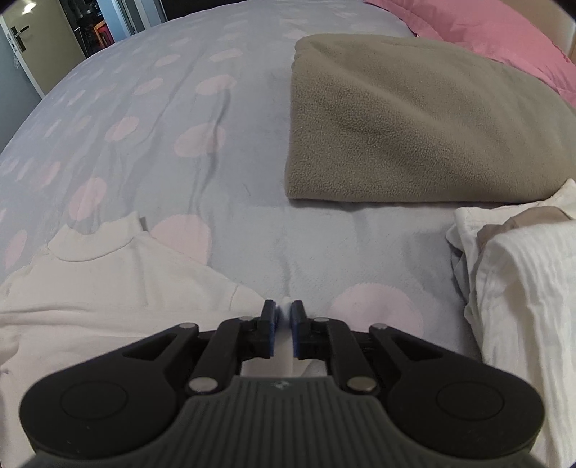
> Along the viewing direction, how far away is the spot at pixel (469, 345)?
15.8 centimetres
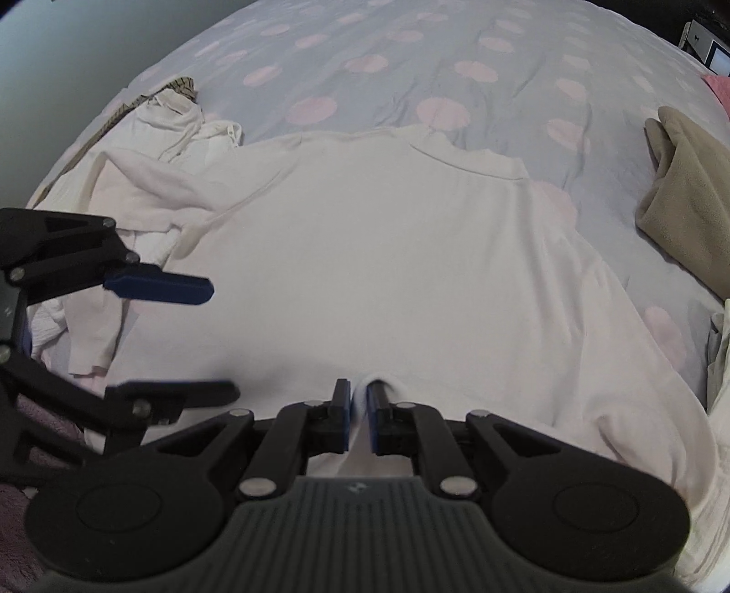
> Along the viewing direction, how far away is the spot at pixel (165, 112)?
41.1 centimetres
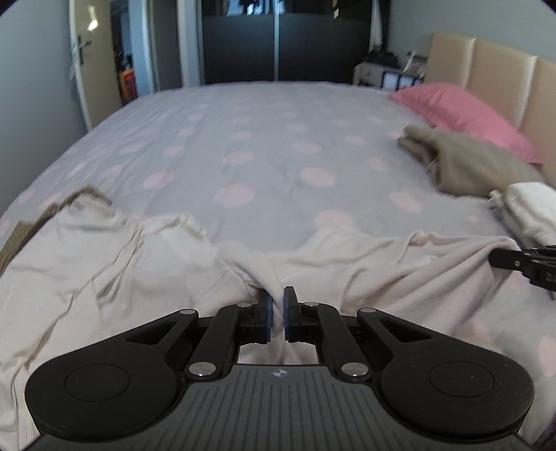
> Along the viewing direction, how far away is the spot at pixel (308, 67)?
206.4 centimetres
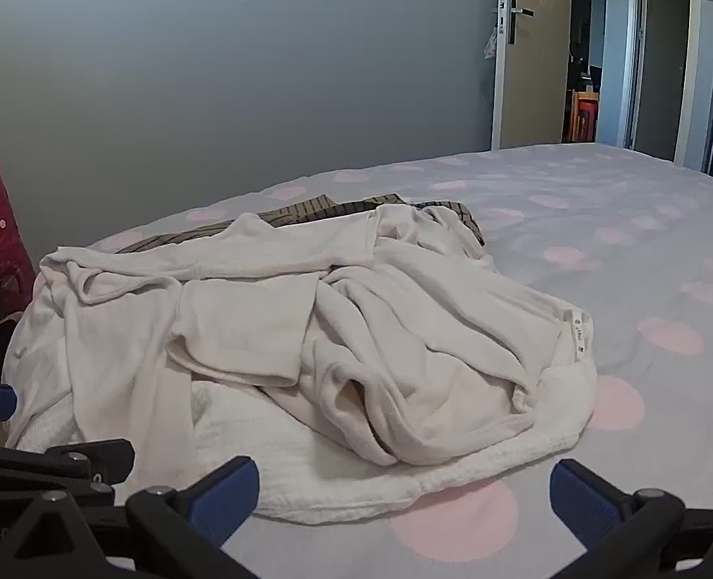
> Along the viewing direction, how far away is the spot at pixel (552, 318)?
40.7 centimetres
